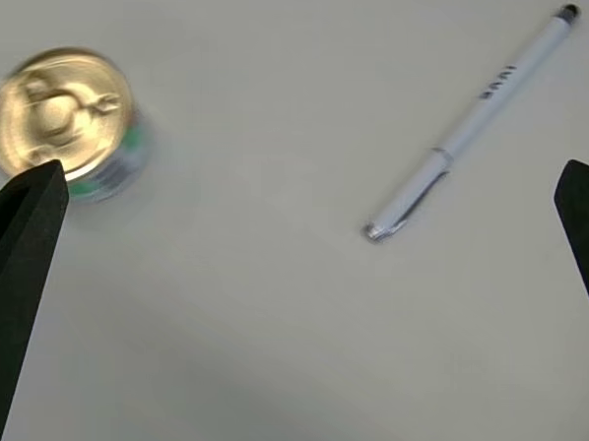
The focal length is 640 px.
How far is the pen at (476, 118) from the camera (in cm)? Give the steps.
True size ≈ 16.1 cm
Opposite edges: (371, 240), (575, 5)
Size in pixels = √((575 − 371)² + (240 − 5)²) = 311 px
Depth = focal length × true size ÷ size in pixels = 640 × 16.1 ÷ 311 = 33.1 cm
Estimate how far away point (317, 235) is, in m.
0.310
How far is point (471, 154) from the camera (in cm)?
30.9
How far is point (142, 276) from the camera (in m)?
0.319
